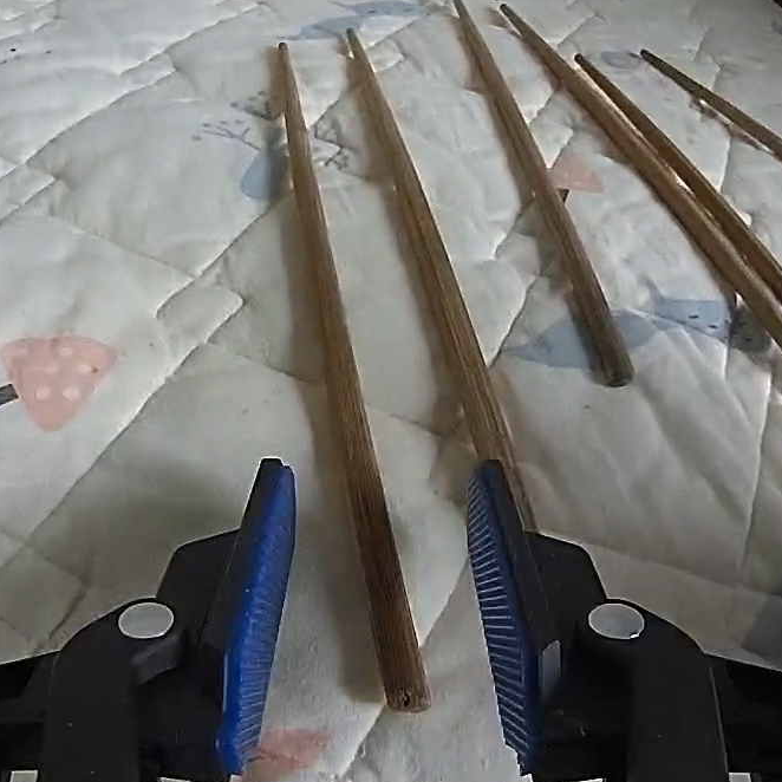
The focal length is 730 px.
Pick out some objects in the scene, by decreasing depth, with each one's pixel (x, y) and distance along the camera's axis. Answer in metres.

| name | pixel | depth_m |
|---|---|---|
| wooden chopstick | [488, 428] | 0.160 |
| wooden chopstick | [399, 660] | 0.118 |

